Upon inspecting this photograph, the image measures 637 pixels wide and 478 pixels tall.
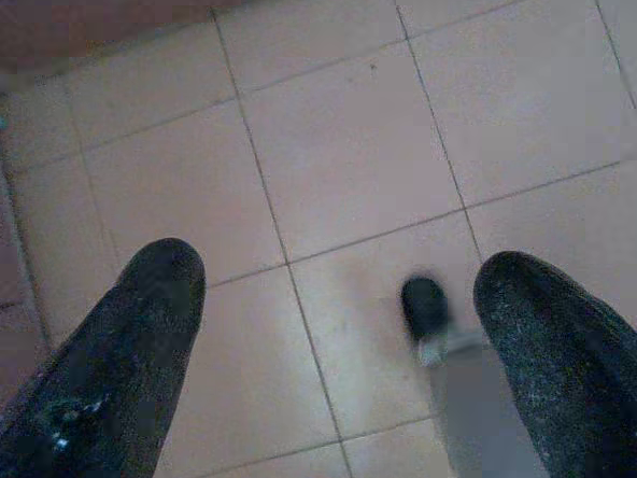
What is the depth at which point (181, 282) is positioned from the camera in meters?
0.085

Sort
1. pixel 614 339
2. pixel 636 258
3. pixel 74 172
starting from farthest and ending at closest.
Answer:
pixel 74 172, pixel 636 258, pixel 614 339

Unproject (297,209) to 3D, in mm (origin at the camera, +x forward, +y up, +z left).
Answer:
(680, 46, 34)

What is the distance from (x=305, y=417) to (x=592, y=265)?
47.7 cm

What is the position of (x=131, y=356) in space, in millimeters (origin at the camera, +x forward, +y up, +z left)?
(65, -18, 29)

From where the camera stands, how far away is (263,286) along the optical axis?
2.175ft

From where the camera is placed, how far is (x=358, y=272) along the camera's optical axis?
2.178 ft

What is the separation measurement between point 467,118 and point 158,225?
0.515 m

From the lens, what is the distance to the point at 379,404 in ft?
2.127

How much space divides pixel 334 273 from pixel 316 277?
27 mm

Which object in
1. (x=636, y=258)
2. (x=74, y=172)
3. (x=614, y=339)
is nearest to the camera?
(x=614, y=339)

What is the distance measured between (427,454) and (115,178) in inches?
25.97

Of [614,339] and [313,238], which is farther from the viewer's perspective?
[313,238]

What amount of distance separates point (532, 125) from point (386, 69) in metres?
0.232

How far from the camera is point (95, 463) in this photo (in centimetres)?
5.7

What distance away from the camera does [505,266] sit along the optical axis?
94mm

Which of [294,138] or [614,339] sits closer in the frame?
[614,339]

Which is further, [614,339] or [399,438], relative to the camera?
[399,438]

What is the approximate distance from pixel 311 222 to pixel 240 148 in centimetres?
16.5

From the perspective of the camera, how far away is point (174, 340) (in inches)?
3.17

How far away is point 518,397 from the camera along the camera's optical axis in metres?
0.086

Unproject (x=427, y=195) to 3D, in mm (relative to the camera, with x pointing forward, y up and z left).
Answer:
(654, 66, -164)

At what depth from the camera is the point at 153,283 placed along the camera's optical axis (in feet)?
0.256
